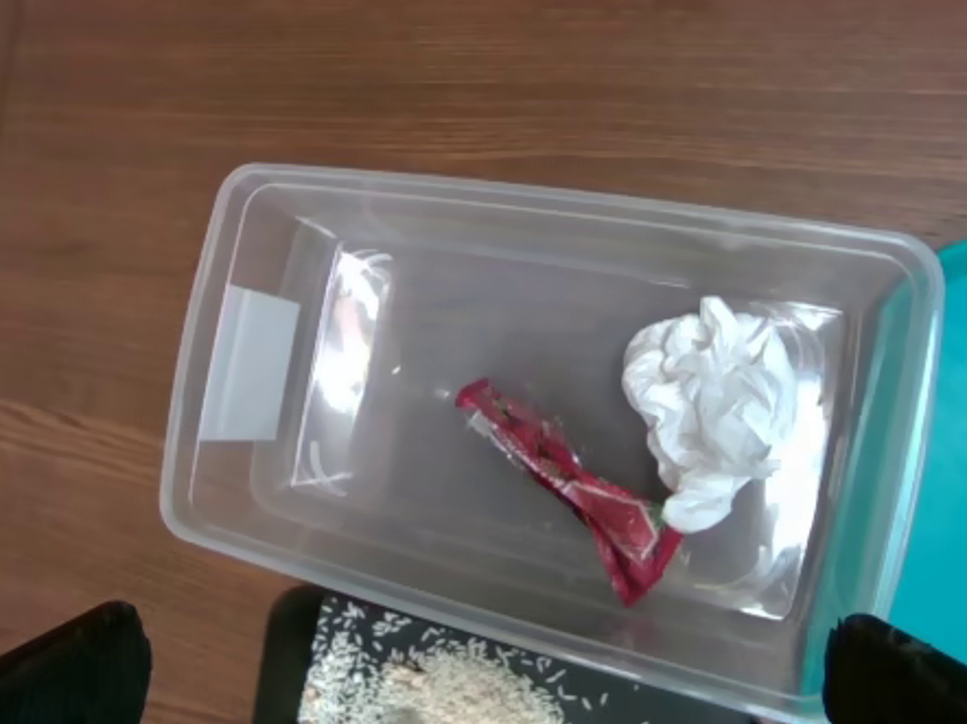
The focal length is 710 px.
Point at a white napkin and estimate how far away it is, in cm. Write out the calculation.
Pixel: (709, 370)
Edges: (689, 315), (741, 486)
Size in the image = √((741 − 689)² + (486 − 315)²) = 179 px
Physical size ≈ 8.4 cm
Depth = focal length × physical size ÷ size in the image = 710 × 8.4 ÷ 179 = 33.3 cm
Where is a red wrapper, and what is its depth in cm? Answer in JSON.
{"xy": [635, 543], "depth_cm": 35.4}
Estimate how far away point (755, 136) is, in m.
0.375
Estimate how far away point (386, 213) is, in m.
0.364
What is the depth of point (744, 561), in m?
0.361
